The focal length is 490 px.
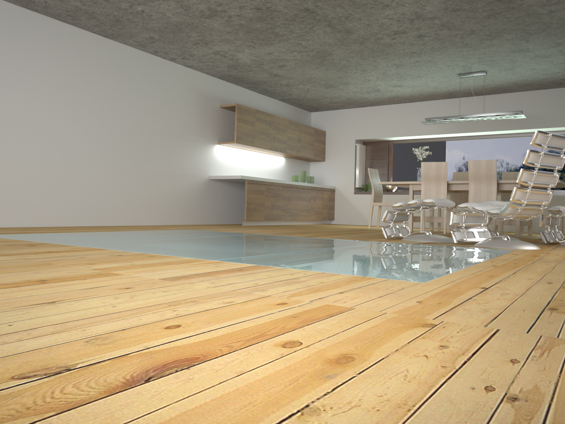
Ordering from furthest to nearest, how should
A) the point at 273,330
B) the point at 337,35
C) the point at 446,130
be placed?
the point at 446,130, the point at 337,35, the point at 273,330

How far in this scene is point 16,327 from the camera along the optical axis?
1.08 meters

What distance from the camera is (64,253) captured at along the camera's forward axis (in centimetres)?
274

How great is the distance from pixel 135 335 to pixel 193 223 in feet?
22.3

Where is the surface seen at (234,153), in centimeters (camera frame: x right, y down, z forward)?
(-84, -78, 861)

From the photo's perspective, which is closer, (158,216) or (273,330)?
(273,330)

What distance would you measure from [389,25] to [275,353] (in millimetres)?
5402

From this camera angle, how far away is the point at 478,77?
7.73 m

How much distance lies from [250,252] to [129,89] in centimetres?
446

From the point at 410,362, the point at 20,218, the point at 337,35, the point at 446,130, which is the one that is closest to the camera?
the point at 410,362

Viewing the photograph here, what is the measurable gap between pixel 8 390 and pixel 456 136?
379 inches

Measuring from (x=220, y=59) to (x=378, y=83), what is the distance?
107 inches

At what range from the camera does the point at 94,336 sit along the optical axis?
1029mm

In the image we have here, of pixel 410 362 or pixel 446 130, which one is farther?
pixel 446 130

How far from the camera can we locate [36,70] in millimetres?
5597

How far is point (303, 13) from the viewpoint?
5404mm

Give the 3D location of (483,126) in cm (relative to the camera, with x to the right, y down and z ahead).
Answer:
(363, -129, 886)

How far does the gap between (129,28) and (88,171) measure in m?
1.84

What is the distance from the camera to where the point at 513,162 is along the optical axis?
29.4ft

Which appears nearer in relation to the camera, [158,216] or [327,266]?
[327,266]

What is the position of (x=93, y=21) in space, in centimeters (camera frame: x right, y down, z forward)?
(-225, -209, 582)

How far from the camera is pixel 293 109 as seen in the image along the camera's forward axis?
1022cm

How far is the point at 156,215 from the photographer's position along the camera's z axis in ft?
23.4
